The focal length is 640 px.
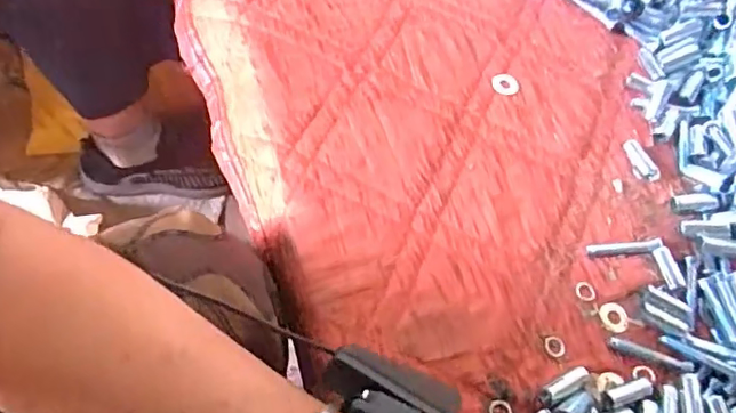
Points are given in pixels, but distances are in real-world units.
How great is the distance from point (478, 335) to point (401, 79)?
218 millimetres

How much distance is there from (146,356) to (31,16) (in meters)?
0.526

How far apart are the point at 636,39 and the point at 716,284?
244 mm

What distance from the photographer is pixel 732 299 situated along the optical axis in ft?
1.469

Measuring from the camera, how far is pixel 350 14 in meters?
0.547

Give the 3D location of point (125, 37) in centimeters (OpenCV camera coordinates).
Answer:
(-27.9, -19.5, 73.6)

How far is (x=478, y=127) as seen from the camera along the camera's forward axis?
509 millimetres

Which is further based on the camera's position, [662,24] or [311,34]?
[662,24]

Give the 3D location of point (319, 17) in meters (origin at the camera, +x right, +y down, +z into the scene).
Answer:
(-0.041, -0.158, 0.537)

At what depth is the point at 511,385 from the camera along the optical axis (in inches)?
16.14

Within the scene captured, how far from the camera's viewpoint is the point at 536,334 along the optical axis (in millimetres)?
431

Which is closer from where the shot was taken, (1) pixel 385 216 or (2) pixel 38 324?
(2) pixel 38 324

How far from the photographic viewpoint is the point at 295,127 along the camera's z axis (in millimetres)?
479

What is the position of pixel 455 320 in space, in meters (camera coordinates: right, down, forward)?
(0.058, 0.076, 0.426)

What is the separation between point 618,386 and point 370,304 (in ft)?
0.556

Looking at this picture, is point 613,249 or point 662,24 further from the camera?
point 662,24

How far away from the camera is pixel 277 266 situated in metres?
0.446

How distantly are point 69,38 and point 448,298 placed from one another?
1.763 ft

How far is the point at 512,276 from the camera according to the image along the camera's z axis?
0.451 m

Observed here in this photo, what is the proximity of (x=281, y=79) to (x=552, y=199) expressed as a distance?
228mm

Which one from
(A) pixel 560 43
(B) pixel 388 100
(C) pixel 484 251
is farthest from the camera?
(A) pixel 560 43

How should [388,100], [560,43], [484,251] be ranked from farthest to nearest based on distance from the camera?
[560,43] → [388,100] → [484,251]

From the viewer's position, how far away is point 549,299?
446 mm
